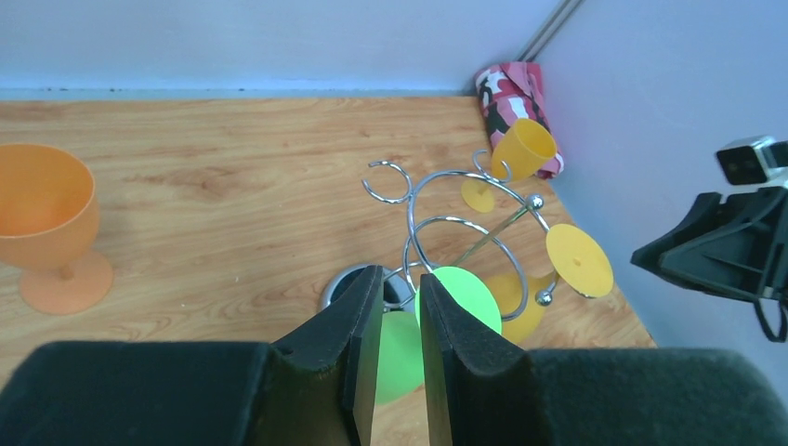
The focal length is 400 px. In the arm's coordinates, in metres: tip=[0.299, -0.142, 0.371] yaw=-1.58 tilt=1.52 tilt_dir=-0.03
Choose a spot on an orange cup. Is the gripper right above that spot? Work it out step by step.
Orange cup: at (47, 183)
Spot straight below the gripper: (263, 430)
Offset right in the picture ≈ -0.225 m
Offset up in the picture ≈ 0.145 m
Picture right, in the arm's axes = (cos(yaw), sin(yaw)) = (cos(-1.58), sin(-1.58)) = (-0.009, -1.000)
Picture up, in the arm's axes = (-sin(yaw), cos(yaw)) = (1.000, -0.009)
Move = offset right × picture right + offset up × picture up = -0.225 × (-0.009, -1.000) + 0.145 × (1.000, -0.009) = (0.147, 0.224) m
Target = tip + move = (0.299, -0.142) + (0.147, 0.224) = (0.446, 0.082) m
Length of the move = √(0.147² + 0.224²) = 0.268 m
Lined up (within 0.02 m)? 0.268 ≥ 0.02, so no
